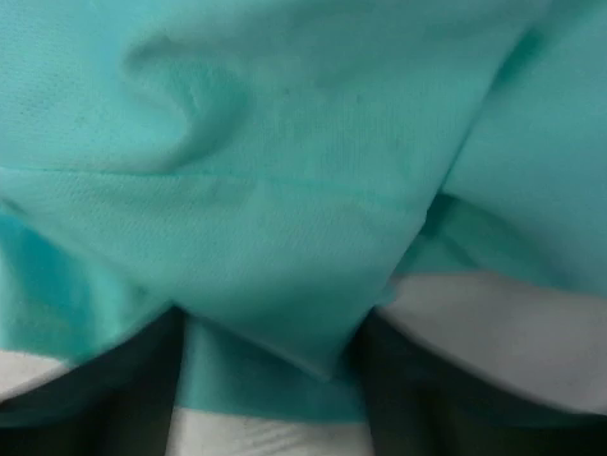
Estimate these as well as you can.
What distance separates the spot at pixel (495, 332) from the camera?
Roughly 14.1 centimetres.

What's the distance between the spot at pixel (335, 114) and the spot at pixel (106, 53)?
Roughly 5.1 centimetres.

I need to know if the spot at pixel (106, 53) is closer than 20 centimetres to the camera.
Yes.

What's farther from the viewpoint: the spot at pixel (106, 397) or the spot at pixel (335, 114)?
The spot at pixel (335, 114).

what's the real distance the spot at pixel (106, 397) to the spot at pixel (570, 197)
Roughly 10.4 centimetres.

